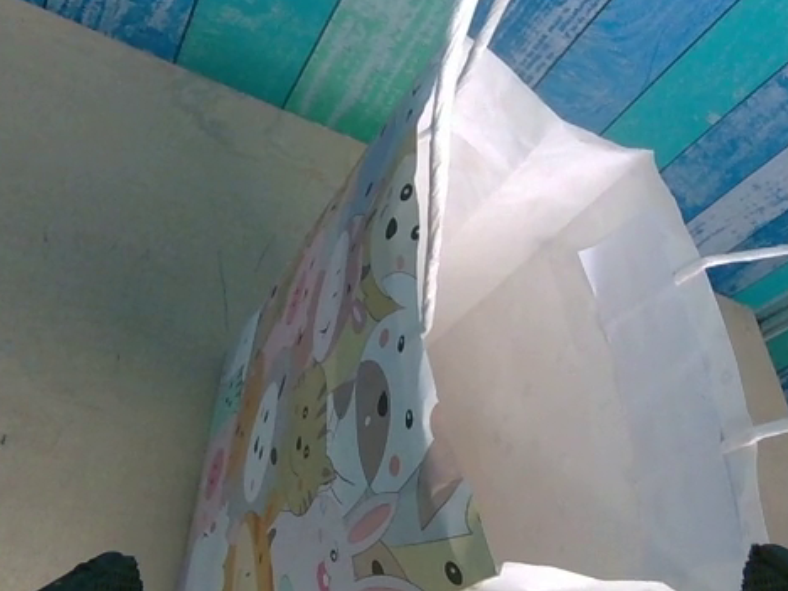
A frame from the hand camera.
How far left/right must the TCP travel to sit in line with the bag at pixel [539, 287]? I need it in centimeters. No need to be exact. right by 5
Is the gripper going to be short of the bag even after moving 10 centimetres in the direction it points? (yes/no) yes
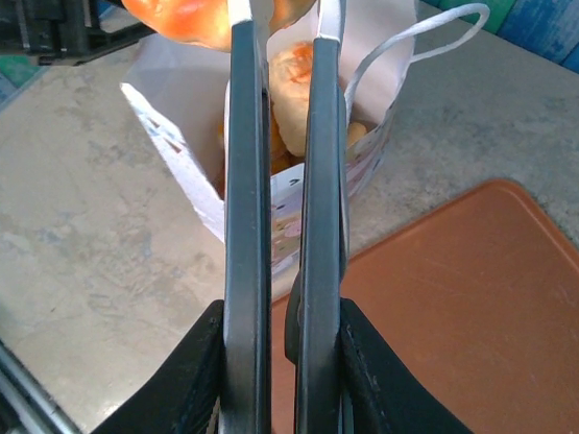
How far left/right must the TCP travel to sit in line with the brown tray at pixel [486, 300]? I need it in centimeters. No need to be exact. right by 22
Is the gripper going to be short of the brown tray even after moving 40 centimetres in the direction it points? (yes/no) no
